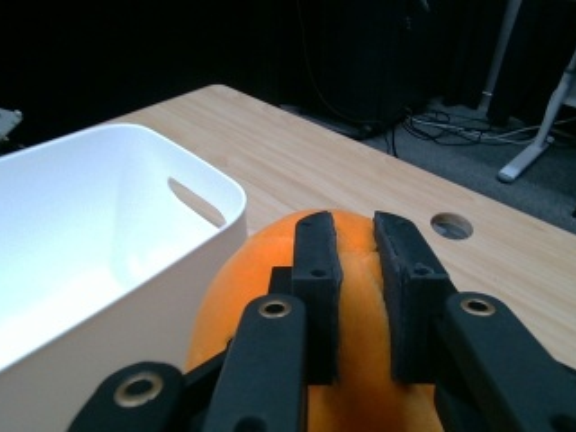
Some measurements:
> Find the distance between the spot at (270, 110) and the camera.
Maybe 69.6 cm.
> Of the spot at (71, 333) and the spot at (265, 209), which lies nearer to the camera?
The spot at (71, 333) is in front.
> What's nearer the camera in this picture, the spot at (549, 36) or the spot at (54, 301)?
The spot at (54, 301) is closer.
